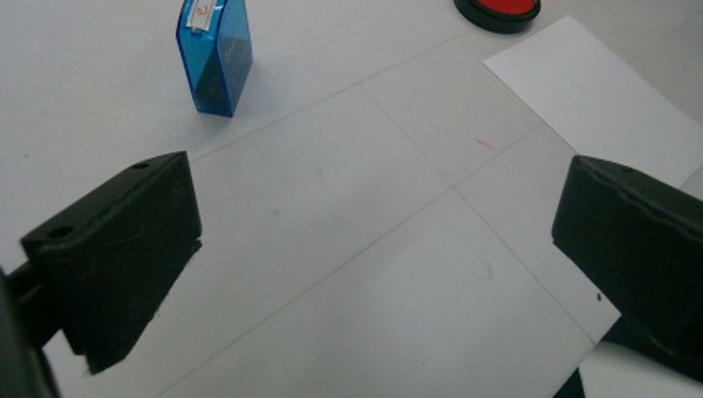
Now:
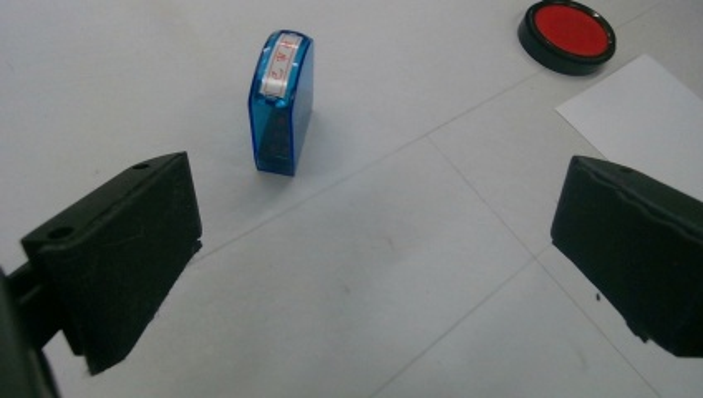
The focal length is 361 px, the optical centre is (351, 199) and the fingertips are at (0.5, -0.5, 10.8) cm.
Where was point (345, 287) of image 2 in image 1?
[275, 210]
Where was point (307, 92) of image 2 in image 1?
[243, 40]
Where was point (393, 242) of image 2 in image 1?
[322, 173]
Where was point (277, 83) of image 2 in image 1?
[202, 17]
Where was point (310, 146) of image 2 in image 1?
[249, 91]
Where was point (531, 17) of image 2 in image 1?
out of view
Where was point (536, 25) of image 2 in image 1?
out of view
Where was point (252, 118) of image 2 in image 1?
[184, 54]
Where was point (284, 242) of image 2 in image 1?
[220, 173]
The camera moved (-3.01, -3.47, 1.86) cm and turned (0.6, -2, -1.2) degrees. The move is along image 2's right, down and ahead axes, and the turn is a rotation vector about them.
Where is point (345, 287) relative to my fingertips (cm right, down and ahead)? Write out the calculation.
In image 1: (275, 210)
Lens distortion: small
Corrected for the turn = (275, 210) rotated by (-0.6, 2, 1.2) degrees = (288, 212)
Disparity in y = 212 - 287 = -75 px
Pixels from centre = 212 - 199 = 13 px
Depth = (focal length * move down - pixels from centre * move ahead) / disparity = (361 * (-3.47) - 13 * 1.86) / (-75) = (-1252.67 - 24.18) / (-75) = -1276.85 / (-75) = 17.0 cm
Right of the camera = (x - centre x) * depth / focal length = (345 - 351) * 17.0 / 361 = -0.3 cm
Down from the camera = (y - centre y) * depth / focal length = (287 - 199) * 17.0 / 361 = 4.1 cm
Offset = (right, down, depth) - fingertips = (-0.3, 4.1, 17.0) - (0.5, -0.5, 10.8) = (-0.8, 4.6, 6.2) cm
Would the fingertips close on that exact spot? no
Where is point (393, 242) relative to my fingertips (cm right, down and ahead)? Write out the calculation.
In image 1: (322, 173)
Lens distortion: small
Corrected for the turn = (322, 173) rotated by (-0.6, 2, 1.2) degrees = (335, 176)
Disparity in y = 176 - 242 = -66 px
Pixels from centre = 176 - 199 = -23 px
Depth = (focal length * move down - pixels from centre * move ahead) / disparity = (361 * (-3.47) - (-23) * 1.86) / (-66) = (-1252.67 - (-42.78)) / (-66) = -1209.89 / (-66) = 18.3 cm
Right of the camera = (x - centre x) * depth / focal length = (393 - 351) * 18.3 / 361 = 2.1 cm
Down from the camera = (y - centre y) * depth / focal length = (242 - 199) * 18.3 / 361 = 2.2 cm
Offset = (right, down, depth) - fingertips = (2.1, 2.2, 18.3) - (0.5, -0.5, 10.8) = (1.6, 2.7, 7.5) cm
Would the fingertips close on that exact spot? no
